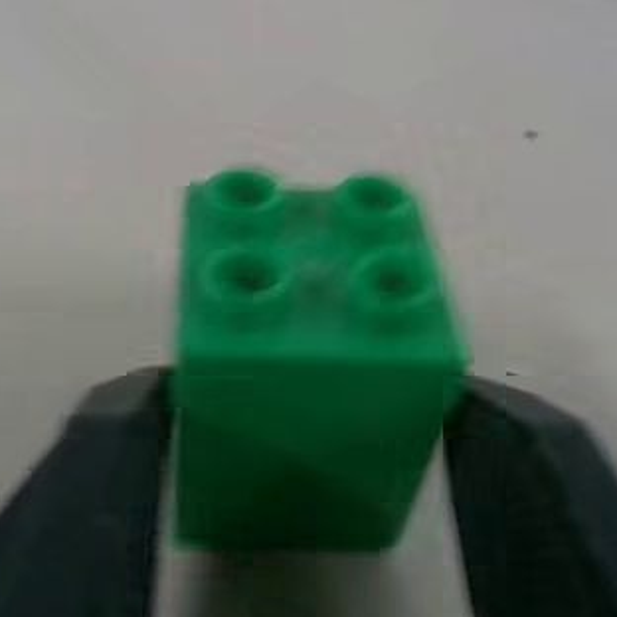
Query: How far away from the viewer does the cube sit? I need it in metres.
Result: 0.084
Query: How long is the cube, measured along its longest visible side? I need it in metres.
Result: 0.048
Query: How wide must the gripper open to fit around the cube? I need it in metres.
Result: 0.031
